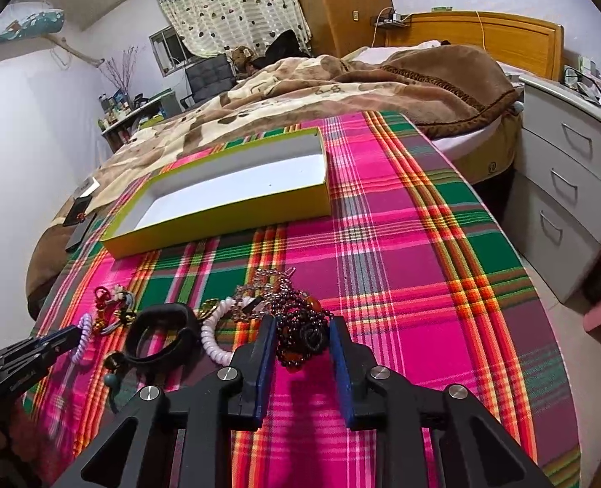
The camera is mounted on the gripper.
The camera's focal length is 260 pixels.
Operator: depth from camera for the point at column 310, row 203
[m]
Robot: 0.216 meters
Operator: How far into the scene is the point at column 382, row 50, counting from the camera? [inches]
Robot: 49.4 inches
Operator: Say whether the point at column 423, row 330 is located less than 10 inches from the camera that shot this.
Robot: yes
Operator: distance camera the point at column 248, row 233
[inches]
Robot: 9.2 inches
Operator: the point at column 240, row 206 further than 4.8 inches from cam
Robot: yes
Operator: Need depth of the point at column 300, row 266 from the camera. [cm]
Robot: 19.1 centimeters
